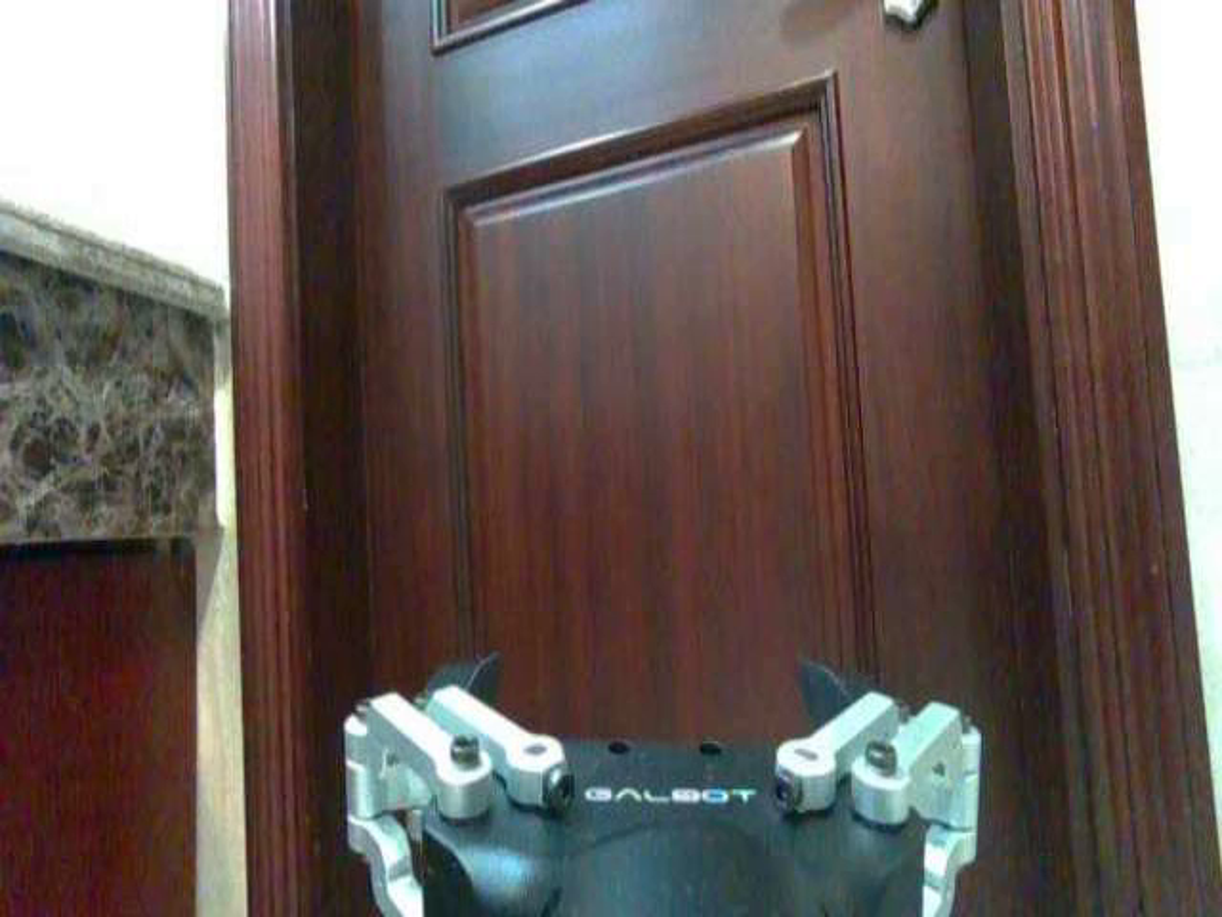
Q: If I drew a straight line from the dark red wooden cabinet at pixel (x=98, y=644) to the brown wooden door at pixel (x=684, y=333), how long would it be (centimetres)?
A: 62.8
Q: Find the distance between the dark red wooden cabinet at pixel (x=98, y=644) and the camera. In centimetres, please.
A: 60.2
